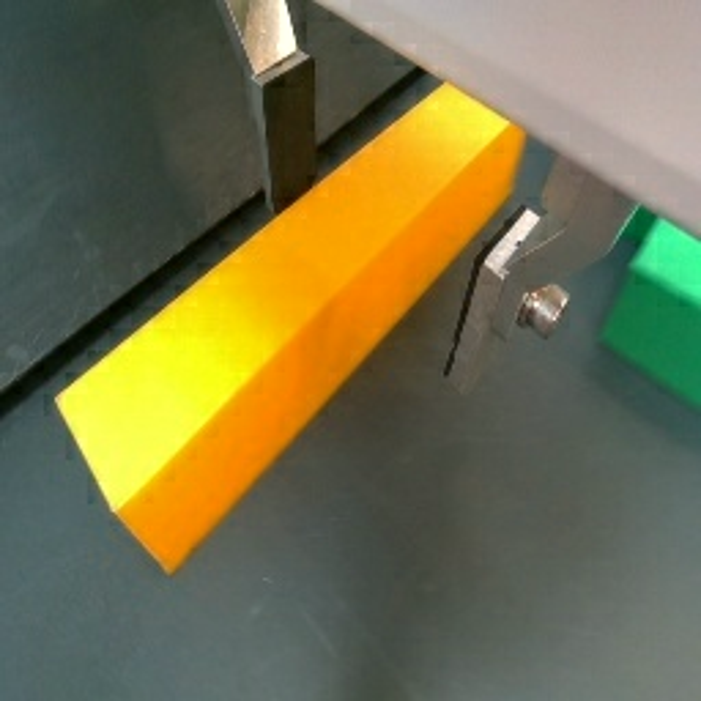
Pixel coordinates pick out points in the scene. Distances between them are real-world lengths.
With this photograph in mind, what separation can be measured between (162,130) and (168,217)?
0.095 feet

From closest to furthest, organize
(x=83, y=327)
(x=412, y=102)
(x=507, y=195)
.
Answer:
(x=83, y=327) < (x=507, y=195) < (x=412, y=102)

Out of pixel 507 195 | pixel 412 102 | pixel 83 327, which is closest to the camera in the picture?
pixel 83 327

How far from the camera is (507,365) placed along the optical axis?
0.164 metres

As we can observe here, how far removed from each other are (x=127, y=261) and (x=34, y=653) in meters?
0.110

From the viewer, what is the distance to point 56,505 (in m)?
0.143

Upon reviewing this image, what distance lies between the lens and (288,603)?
12.5 centimetres

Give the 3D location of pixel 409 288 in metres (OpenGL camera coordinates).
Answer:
(0.027, 0.019, -0.172)

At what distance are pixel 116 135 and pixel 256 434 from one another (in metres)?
0.119

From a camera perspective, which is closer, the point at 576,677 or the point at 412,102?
the point at 576,677

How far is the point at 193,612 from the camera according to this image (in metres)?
0.125

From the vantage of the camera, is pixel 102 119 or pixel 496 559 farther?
pixel 102 119

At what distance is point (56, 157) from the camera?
0.546ft

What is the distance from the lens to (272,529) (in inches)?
5.38

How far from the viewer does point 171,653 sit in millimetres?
120

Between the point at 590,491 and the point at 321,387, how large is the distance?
0.092 meters

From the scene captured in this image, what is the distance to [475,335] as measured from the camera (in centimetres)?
12.7

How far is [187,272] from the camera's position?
0.644 feet

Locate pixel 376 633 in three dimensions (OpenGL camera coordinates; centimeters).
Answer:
(1.0, -5.9, -12.1)

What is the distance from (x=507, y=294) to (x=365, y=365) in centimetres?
6.6

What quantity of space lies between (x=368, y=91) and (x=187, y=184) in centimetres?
11.9

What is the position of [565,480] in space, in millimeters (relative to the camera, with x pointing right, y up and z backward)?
(74, -31, -140)

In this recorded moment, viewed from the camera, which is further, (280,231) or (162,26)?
(162,26)
